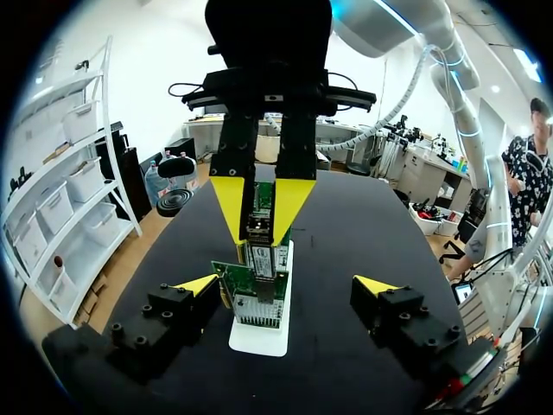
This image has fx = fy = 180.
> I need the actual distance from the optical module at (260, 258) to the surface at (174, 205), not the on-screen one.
124 centimetres
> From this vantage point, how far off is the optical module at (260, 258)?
11 centimetres
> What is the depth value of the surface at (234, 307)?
17 centimetres
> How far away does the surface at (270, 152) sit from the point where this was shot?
179 centimetres
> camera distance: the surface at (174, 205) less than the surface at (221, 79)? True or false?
false
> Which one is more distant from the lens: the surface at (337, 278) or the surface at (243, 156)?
the surface at (337, 278)
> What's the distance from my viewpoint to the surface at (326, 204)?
51 centimetres
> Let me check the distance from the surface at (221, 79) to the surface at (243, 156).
6 centimetres
